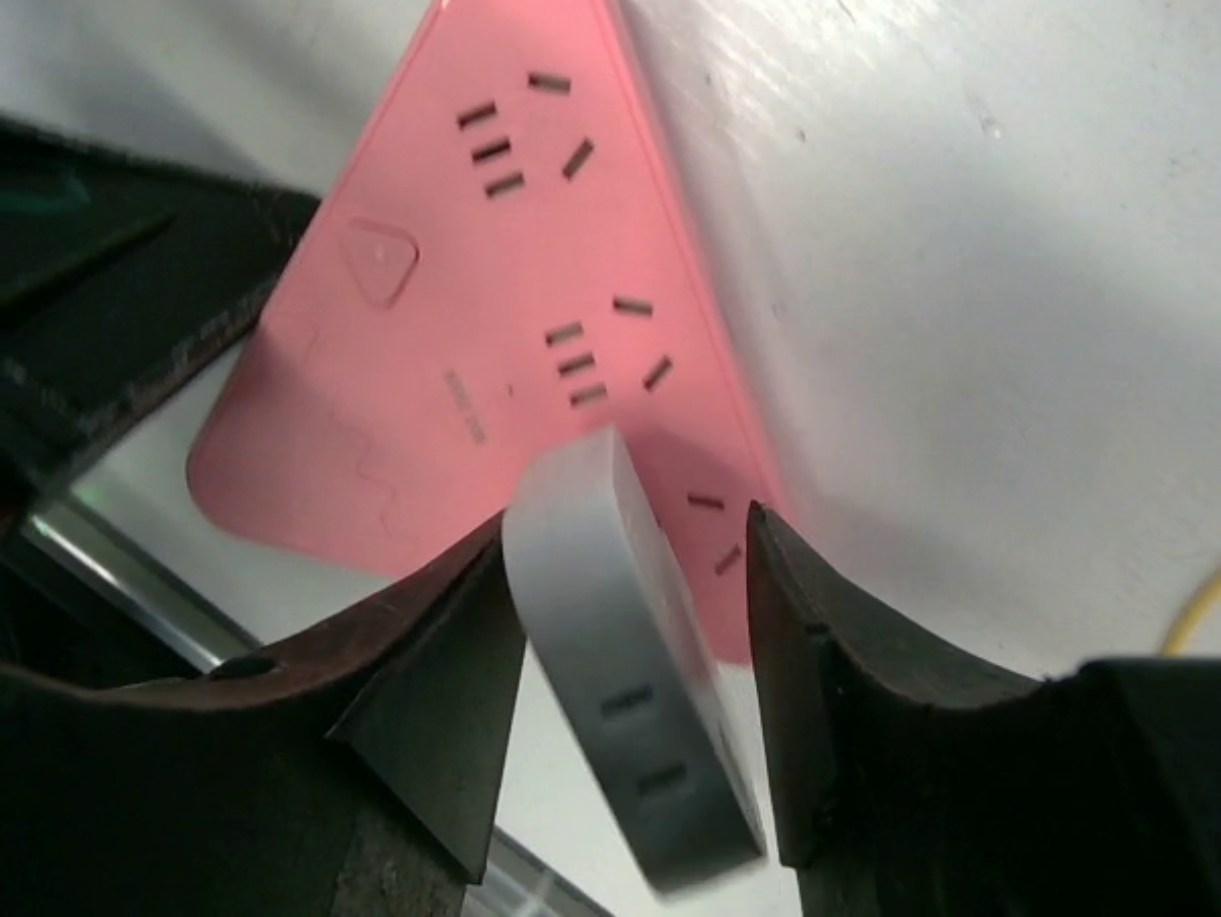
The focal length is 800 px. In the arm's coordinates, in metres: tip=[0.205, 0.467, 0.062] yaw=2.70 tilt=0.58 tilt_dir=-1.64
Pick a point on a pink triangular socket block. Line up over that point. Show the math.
Pink triangular socket block: at (394, 394)
Going straight down, the gripper lands at: (636, 524)
Offset right in the image ≈ -0.050 m
Offset up in the image ≈ 0.021 m
Image right, in the arm's axes = (cos(yaw), sin(yaw)) = (cos(2.70), sin(2.70)) = (-0.904, 0.427)
Image up, in the arm's axes = (-sin(yaw), cos(yaw)) = (-0.427, -0.904)
Move = offset right × image right + offset up × image up = -0.050 × (-0.904, 0.427) + 0.021 × (-0.427, -0.904) = (0.036, -0.040) m
Goal = tip + move = (0.205, 0.467) + (0.036, -0.040) = (0.241, 0.427) m
Distance to move = √(0.036² + (-0.040)²) = 0.054 m
Lined up already (within 0.02 m)? 0.054 ≥ 0.02, so no
